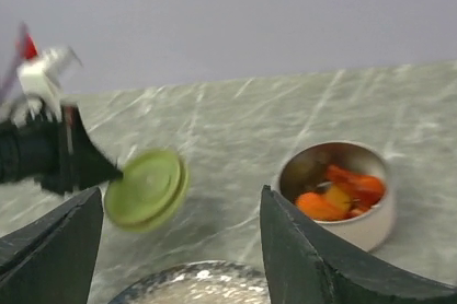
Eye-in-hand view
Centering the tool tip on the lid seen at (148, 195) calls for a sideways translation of 0.049 metres to the left.
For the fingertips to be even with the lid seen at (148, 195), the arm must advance 0.192 metres.
